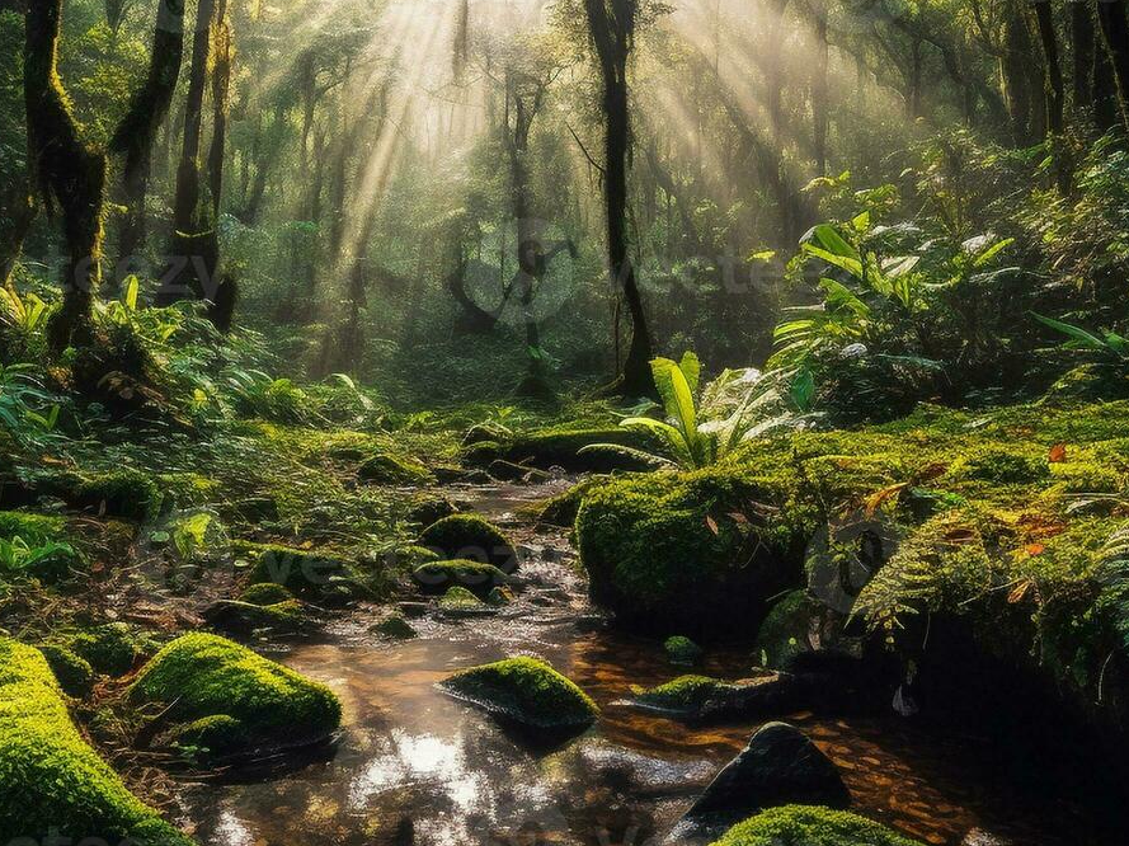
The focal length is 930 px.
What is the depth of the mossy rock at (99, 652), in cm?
405.1
